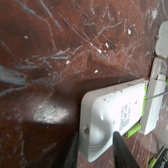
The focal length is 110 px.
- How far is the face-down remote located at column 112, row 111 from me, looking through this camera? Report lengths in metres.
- 0.095 m
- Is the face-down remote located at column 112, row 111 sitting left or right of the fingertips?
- Right
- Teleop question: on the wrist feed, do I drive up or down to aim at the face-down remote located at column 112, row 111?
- Up
